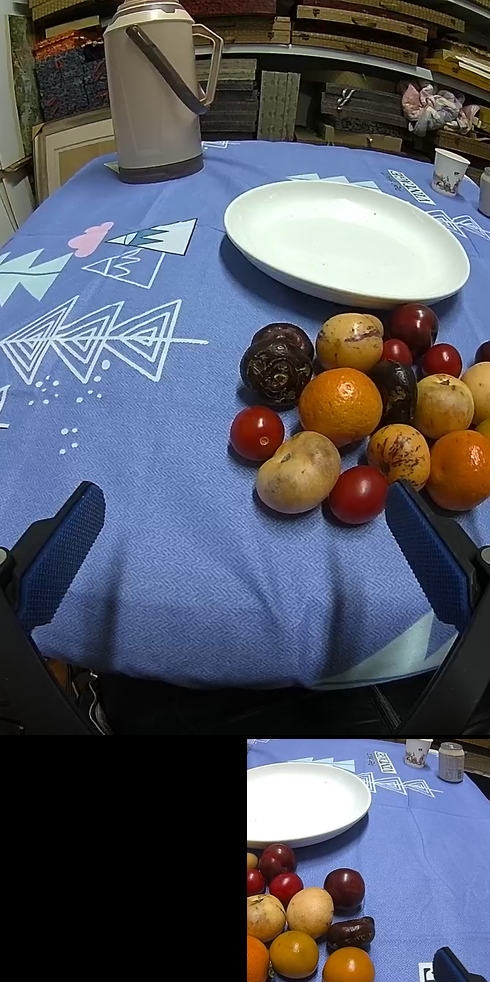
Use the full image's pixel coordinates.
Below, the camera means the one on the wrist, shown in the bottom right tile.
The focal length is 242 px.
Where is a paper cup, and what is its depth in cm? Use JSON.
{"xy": [418, 749], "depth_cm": 51.9}
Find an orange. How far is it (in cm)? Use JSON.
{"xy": [348, 971], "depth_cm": 16.2}
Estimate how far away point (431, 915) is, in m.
0.235
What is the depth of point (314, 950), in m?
0.176
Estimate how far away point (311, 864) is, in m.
0.282
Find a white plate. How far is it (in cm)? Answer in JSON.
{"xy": [285, 803], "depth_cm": 36.9}
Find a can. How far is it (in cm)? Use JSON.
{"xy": [451, 763], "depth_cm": 46.6}
